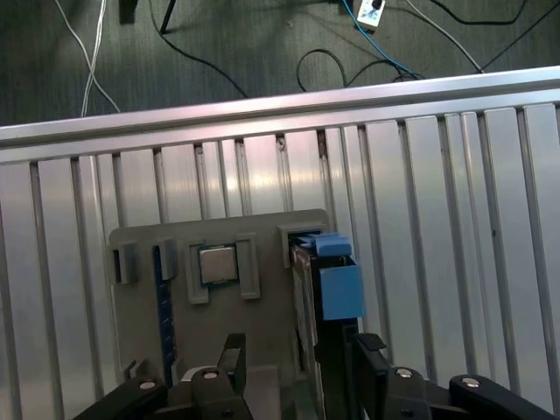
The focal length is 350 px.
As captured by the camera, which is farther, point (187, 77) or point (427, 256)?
point (187, 77)

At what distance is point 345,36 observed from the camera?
1182 mm

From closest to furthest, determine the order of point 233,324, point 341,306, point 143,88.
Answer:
point 341,306 < point 233,324 < point 143,88

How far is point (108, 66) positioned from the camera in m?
1.170

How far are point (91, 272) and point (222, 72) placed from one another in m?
0.999

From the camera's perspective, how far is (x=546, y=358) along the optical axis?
33.4 cm

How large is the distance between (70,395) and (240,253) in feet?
0.705

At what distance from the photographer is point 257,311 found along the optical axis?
32.2cm

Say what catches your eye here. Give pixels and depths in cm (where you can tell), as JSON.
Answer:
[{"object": "disk", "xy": [306, 298]}, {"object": "small square silver chip", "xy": [217, 265], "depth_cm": 31.4}]

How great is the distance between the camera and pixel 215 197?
0.334 meters

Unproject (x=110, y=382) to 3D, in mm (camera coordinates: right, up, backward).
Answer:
(-159, -161, -327)

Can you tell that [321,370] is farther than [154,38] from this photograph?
No

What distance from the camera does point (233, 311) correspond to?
0.322 m

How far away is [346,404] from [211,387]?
106mm

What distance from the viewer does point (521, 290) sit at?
336 mm

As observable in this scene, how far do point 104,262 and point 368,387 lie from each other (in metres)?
0.290

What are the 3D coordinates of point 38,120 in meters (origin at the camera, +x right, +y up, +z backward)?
(-0.817, 0.319, -1.169)

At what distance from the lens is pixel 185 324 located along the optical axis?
1.055 feet
